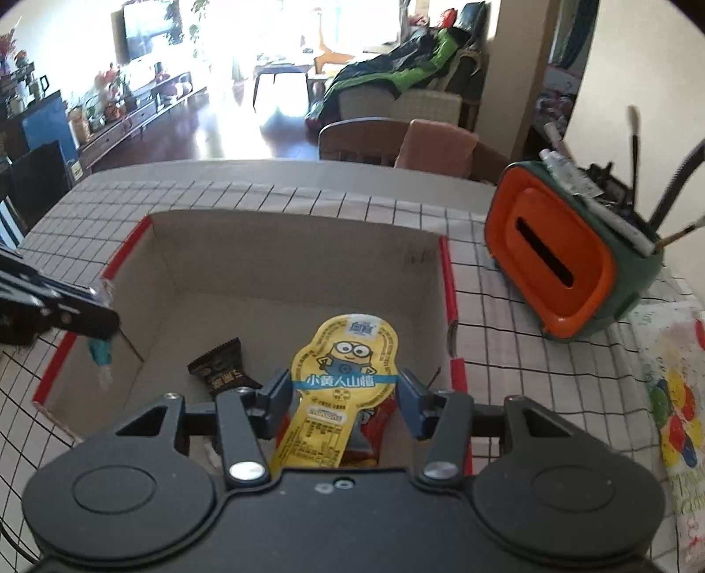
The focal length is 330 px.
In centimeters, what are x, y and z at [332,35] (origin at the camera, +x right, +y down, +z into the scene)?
(-18.7, -338.9, 318.9)

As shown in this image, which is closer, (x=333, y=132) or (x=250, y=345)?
(x=250, y=345)

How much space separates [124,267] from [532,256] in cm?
39.3

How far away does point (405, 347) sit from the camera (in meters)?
0.299

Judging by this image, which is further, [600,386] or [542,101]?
[542,101]

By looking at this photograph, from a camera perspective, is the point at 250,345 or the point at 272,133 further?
the point at 272,133

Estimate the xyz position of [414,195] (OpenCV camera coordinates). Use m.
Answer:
(0.104, -0.159, 0.474)

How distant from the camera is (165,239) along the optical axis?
0.919 feet

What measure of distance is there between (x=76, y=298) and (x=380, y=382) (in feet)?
0.466

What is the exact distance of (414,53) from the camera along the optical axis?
1.490 metres

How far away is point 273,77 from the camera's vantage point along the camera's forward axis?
3001mm

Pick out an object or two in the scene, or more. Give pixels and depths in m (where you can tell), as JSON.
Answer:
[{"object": "black packet", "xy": [220, 368], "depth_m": 0.242}, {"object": "colourful bag", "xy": [674, 396]}, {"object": "candy", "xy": [100, 352]}, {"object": "box", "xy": [287, 260], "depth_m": 0.292}, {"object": "yellow minion snack packet", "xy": [344, 357], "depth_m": 0.144}]

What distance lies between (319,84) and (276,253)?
373.8 centimetres

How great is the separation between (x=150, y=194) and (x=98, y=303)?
44.1 cm

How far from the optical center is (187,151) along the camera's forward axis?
2271 millimetres

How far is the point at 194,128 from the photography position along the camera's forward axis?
261.4cm

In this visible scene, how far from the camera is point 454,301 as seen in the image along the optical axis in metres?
0.205

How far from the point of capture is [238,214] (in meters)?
0.262
